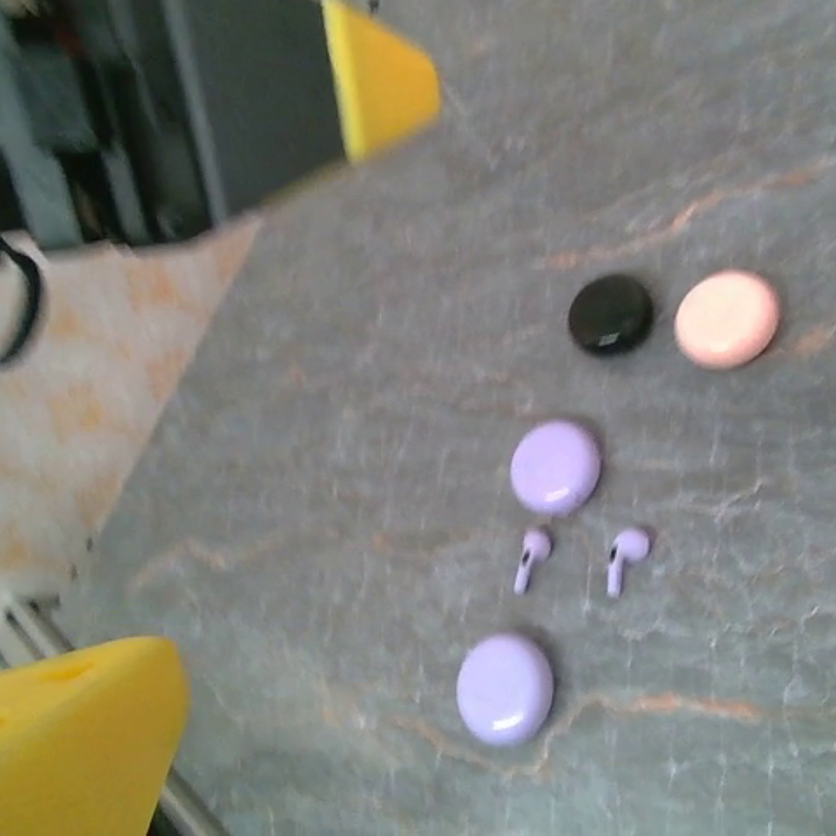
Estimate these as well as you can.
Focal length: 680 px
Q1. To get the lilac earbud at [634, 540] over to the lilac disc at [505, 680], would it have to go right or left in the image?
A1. left

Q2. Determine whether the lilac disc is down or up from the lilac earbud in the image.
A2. down

